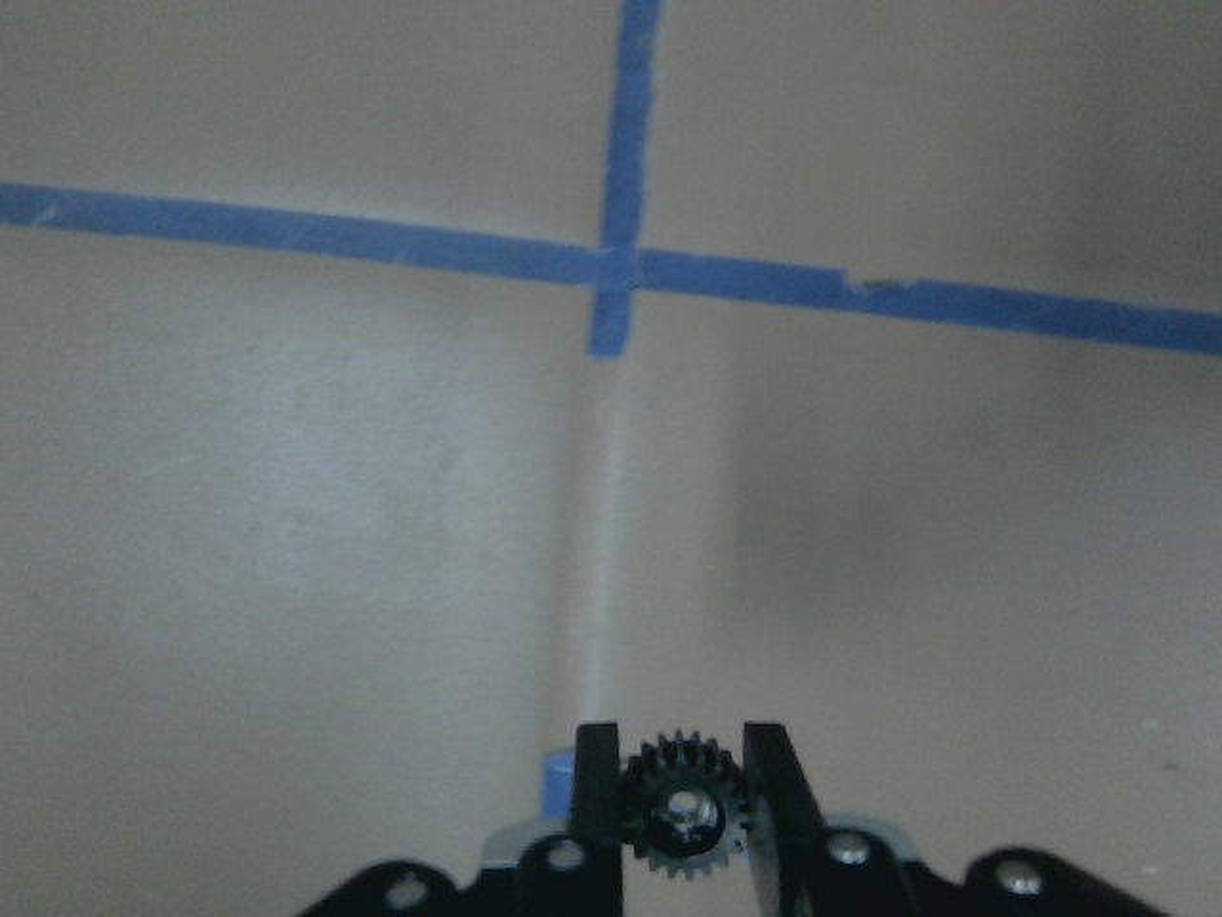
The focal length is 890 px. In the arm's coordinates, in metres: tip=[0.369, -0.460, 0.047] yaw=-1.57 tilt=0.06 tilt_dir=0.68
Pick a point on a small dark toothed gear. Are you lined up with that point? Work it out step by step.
Small dark toothed gear: at (684, 788)
Going straight down, the gripper lands at: (680, 778)
Offset right in the picture ≈ 0.000 m
Offset up in the picture ≈ 0.007 m
Picture right, in the arm's axes = (cos(yaw), sin(yaw)) = (cos(-1.57), sin(-1.57)) = (0.001, -1.000)
Picture up, in the arm's axes = (-sin(yaw), cos(yaw)) = (1.000, 0.001)
Move = offset right * picture right + offset up * picture up = 0.000 * (0.001, -1.000) + 0.007 * (1.000, 0.001) = (0.007, 0.000) m
Target = tip + move = (0.369, -0.460) + (0.007, 0.000) = (0.376, -0.460) m
Distance to move = sqrt(0.007^2 + 0.000^2) = 0.007 m
Lined up (within 0.02 m)? 0.007 < 0.02, so yes
